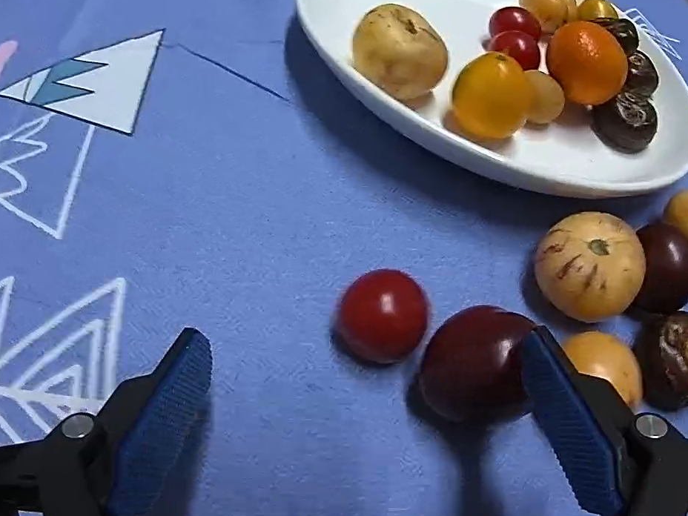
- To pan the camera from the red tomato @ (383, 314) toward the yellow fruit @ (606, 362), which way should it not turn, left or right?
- left
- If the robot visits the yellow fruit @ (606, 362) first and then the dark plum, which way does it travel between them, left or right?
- left
